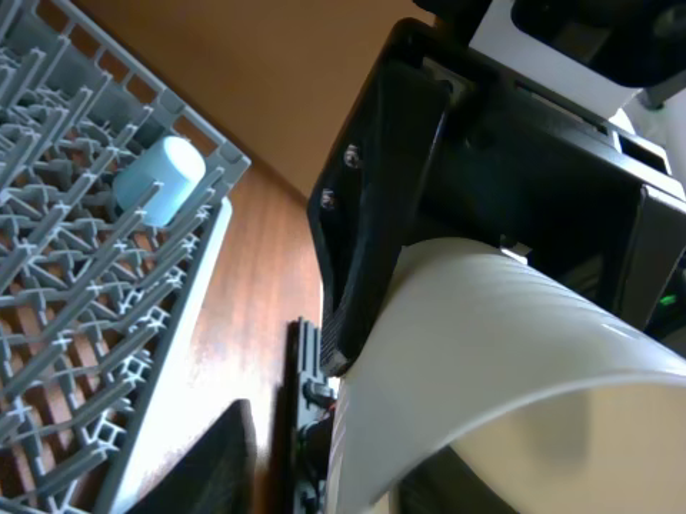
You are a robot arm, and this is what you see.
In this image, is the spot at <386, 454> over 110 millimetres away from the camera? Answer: No.
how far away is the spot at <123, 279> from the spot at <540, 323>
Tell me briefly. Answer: Somewhere around 472 millimetres.
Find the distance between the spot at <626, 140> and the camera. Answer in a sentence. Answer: It's 153 millimetres away.
